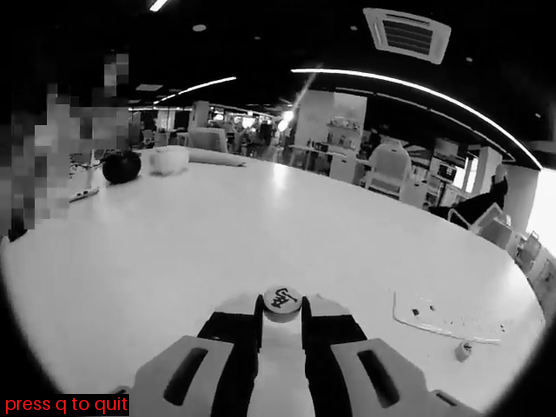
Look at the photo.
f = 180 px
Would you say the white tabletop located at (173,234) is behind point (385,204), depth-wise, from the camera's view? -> no
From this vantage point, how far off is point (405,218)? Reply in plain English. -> Point (405,218) is at a depth of 17.5 inches.
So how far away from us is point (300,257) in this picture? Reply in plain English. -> Along the camera's viewing axis, point (300,257) is 9.4 inches out.
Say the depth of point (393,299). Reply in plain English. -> Along the camera's viewing axis, point (393,299) is 6.9 inches out.
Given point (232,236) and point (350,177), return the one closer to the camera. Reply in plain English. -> Of point (232,236) and point (350,177), the one in front from the camera's view is point (232,236).
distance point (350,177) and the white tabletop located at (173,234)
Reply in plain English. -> The distance separating point (350,177) and the white tabletop located at (173,234) is roughly 112.0 inches.
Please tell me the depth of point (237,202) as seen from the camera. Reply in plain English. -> From the viewpoint of this photo, point (237,202) is 14.8 inches away.
